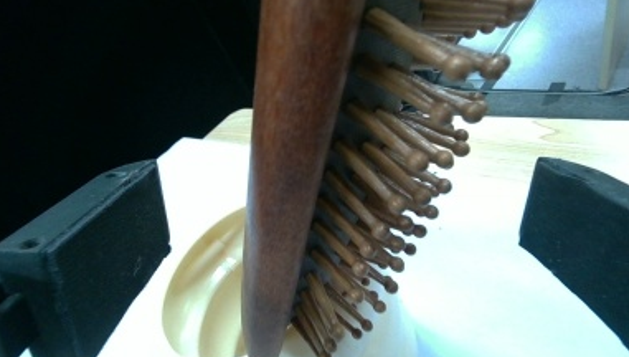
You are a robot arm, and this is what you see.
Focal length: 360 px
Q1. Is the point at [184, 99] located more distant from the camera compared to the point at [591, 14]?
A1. no

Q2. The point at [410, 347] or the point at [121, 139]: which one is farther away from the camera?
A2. the point at [121, 139]

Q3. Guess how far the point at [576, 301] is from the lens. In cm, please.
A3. about 18.0 centimetres

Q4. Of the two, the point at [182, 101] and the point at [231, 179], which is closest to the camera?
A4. the point at [231, 179]

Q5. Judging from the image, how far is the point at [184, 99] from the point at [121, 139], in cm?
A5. about 23.9 centimetres

